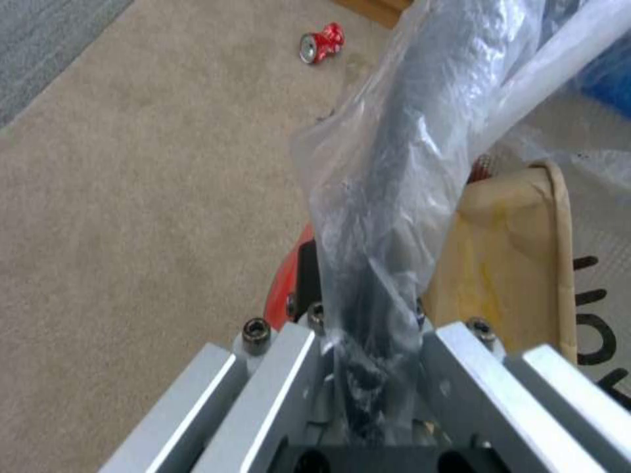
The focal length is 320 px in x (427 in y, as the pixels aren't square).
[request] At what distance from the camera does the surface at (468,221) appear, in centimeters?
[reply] 15.6
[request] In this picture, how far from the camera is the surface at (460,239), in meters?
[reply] 0.158
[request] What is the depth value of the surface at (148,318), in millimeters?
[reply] 426
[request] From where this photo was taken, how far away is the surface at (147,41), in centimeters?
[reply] 69.7
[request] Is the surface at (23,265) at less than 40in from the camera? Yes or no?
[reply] yes
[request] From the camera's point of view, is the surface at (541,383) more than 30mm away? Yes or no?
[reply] yes
